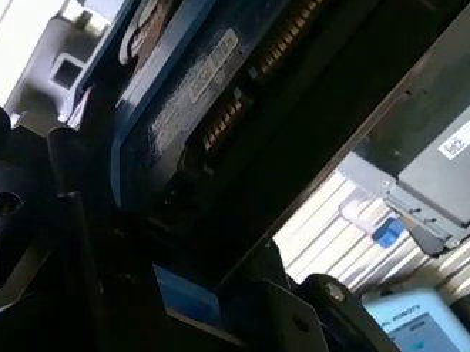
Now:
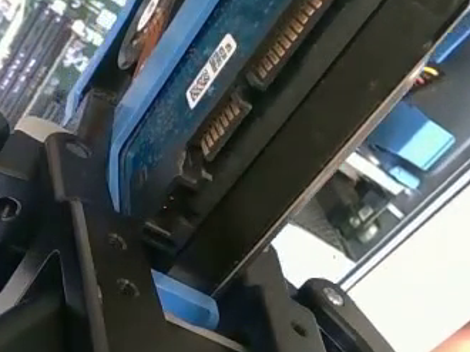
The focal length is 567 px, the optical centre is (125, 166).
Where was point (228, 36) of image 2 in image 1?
moved
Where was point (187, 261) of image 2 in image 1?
moved
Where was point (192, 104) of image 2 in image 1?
moved
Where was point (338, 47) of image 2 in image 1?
moved
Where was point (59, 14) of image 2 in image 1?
out of view
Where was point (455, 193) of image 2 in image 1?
out of view
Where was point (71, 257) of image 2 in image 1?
on the gripper
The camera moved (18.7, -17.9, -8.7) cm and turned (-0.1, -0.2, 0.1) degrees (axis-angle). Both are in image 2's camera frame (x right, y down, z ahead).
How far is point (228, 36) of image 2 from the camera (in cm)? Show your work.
Match in image 1: it moved, so can't triangulate
Depth ~ 10.8 cm
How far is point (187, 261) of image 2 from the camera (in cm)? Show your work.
Match in image 1: it moved, so can't triangulate
Depth ~ 11.0 cm
